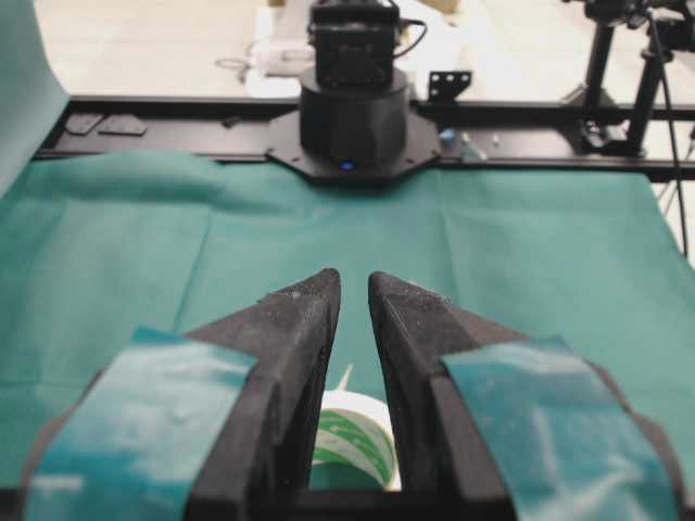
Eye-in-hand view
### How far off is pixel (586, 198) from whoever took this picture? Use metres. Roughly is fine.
Roughly 0.74 metres.

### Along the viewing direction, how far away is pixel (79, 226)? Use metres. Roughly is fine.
Roughly 0.70 metres.

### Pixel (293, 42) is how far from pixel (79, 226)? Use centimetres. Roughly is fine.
It comes to 165 centimetres.

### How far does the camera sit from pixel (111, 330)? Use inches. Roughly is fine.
Estimated at 23 inches.

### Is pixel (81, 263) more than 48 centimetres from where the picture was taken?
Yes

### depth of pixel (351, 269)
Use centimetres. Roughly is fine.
Estimated at 65 centimetres.

